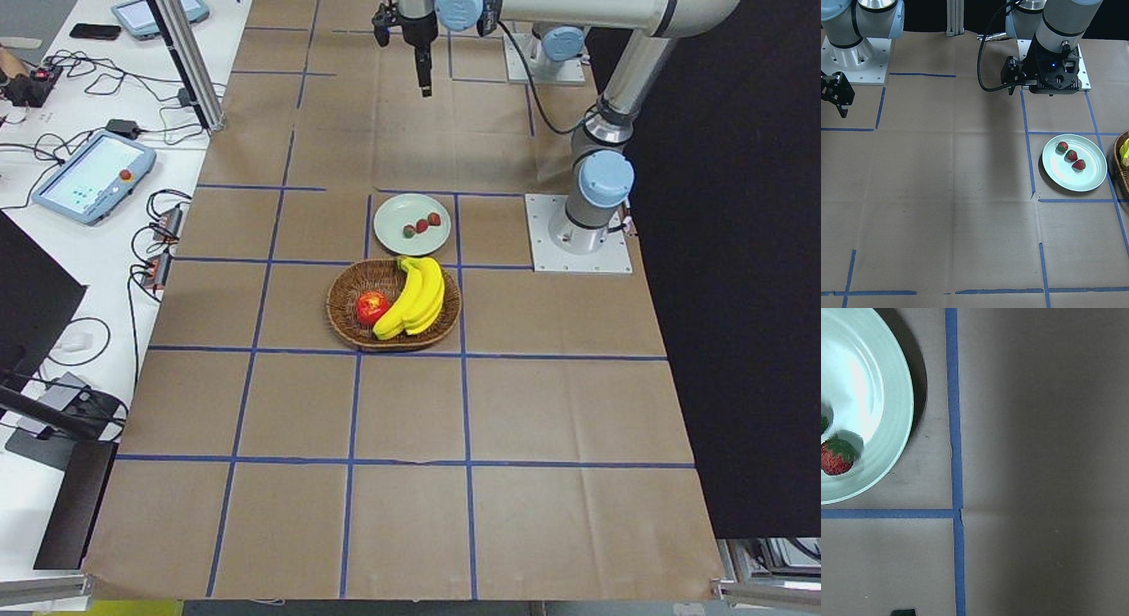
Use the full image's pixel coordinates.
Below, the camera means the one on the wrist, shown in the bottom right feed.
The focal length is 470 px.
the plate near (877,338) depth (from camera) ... 0.397 m.
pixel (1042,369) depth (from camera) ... 0.405 m.
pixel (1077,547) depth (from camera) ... 0.460 m.
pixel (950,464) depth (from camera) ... 0.442 m.
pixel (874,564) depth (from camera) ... 0.484 m.
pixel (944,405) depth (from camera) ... 0.423 m.
